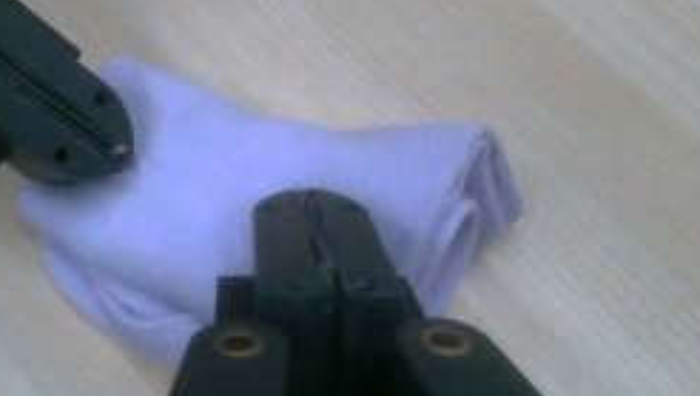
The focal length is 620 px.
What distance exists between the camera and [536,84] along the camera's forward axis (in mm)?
154

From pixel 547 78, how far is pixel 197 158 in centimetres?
9.0

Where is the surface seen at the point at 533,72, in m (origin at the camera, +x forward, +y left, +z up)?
(0.155, -0.042, 0.030)

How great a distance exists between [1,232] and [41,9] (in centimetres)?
6.3

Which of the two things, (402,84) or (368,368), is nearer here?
(368,368)

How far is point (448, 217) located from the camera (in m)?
0.097

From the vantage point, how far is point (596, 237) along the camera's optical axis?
5.55 inches

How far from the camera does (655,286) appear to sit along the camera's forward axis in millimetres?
138

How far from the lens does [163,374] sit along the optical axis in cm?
12.6

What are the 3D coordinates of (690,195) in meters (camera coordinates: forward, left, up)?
(0.145, -0.071, 0.001)

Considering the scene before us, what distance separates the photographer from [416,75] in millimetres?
154

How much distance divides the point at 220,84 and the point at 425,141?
0.071m

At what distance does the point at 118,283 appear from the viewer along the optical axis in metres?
0.102

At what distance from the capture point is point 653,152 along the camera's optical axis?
14.8 cm

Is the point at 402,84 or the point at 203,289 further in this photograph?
the point at 402,84

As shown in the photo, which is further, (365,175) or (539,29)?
(539,29)
